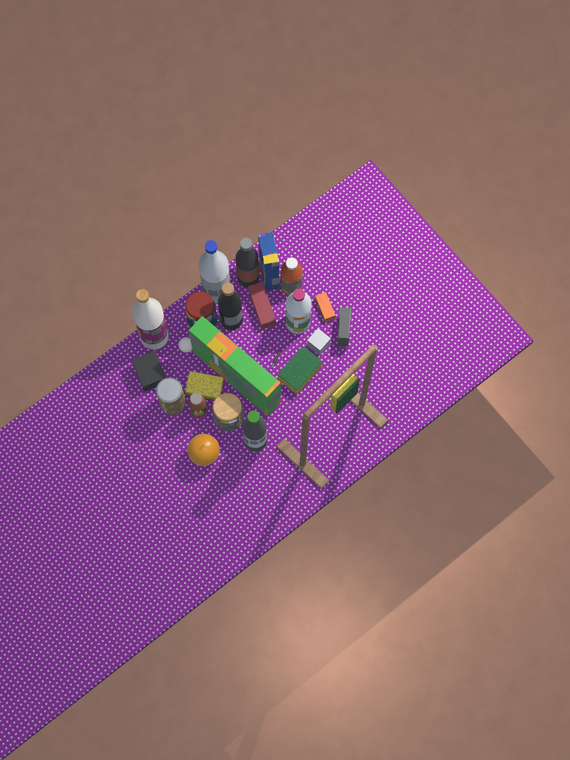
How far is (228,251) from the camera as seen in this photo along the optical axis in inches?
162.93

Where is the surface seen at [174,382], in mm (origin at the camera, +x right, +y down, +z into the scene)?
(-278, 7, 3191)

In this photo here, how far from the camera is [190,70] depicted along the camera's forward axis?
14.235 feet

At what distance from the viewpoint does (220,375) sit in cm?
331.4

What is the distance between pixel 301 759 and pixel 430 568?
680mm

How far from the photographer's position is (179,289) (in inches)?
161.32

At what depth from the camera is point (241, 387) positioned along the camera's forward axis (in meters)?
3.244

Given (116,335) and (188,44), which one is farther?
(188,44)

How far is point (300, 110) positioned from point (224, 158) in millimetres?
311

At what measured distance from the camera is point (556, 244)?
414.9 cm

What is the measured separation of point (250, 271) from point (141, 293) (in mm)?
347

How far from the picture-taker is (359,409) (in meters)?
3.292

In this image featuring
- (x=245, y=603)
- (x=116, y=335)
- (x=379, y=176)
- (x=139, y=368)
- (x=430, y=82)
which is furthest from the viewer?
(x=430, y=82)

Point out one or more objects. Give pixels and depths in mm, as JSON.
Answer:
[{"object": "jar", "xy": [200, 309], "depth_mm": 3223}]

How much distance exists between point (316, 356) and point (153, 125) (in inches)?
53.80

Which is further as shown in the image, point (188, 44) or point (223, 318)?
point (188, 44)

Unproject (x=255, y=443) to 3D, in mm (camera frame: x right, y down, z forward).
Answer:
(-74, 160, 3182)

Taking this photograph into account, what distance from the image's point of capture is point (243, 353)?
3.159 m
